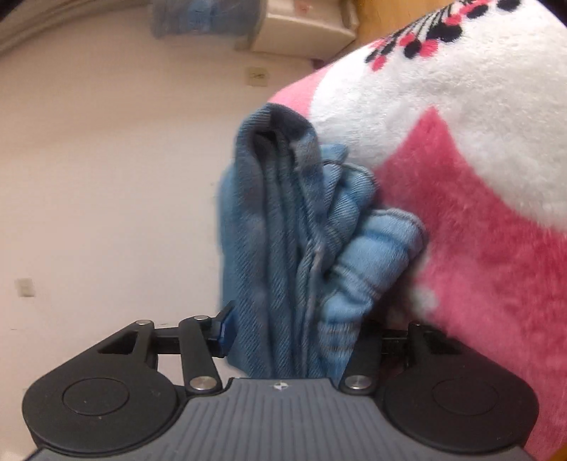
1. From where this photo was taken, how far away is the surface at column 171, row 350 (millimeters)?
86 millimeters.
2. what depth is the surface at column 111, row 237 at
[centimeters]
76.9 centimeters.
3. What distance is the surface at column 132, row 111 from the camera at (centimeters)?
69.8 centimeters.
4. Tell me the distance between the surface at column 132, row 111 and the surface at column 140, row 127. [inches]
2.7 inches.
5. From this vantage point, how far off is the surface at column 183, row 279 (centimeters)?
89.6 centimeters.
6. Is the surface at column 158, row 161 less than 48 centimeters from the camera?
No.
